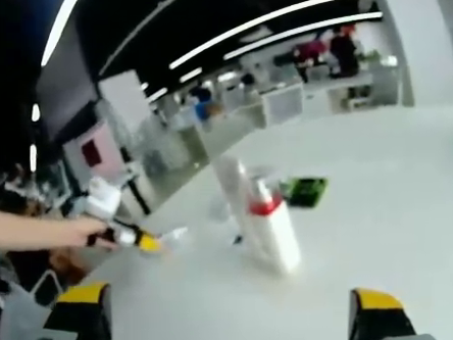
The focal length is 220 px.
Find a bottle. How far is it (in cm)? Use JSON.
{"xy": [271, 226], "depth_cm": 26.0}
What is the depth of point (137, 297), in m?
0.372
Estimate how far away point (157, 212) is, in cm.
71.3
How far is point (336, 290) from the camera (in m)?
0.244
